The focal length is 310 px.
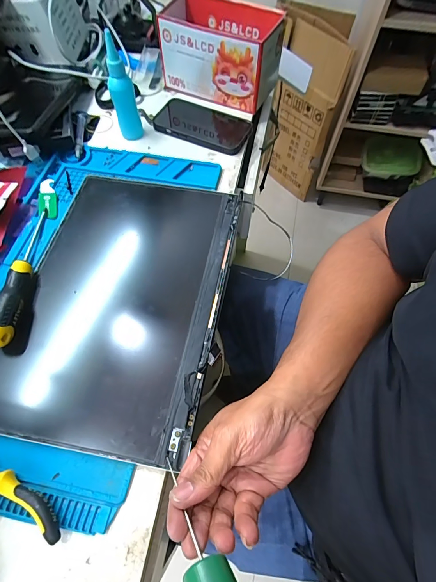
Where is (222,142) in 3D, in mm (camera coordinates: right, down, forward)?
(9, -267, 640)

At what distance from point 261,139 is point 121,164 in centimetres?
23.6

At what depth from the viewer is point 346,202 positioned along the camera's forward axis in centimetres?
146.9

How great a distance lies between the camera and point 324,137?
51.05 inches

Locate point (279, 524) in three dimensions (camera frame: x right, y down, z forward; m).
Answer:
(0.086, 0.328, 0.377)

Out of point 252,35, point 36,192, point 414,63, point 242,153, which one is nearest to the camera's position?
point 36,192

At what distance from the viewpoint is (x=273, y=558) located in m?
0.366

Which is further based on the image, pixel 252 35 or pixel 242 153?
pixel 252 35

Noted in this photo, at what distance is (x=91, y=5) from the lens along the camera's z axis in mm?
724

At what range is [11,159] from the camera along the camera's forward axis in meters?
0.484

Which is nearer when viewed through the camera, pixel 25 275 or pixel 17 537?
pixel 17 537

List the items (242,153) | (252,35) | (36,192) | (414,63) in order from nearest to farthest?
1. (36,192)
2. (242,153)
3. (252,35)
4. (414,63)

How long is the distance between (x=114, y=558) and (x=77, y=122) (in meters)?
0.605

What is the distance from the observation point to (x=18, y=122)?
2.086 ft

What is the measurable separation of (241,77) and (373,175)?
3.267 ft

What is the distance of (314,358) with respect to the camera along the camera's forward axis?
0.919ft

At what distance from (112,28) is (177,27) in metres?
0.202

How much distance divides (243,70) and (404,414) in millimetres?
524

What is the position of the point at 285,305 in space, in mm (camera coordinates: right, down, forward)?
(120, 35, 550)

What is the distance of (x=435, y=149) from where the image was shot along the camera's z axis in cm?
113.0

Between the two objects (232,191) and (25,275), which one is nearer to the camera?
(25,275)

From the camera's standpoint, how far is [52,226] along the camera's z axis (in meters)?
0.422
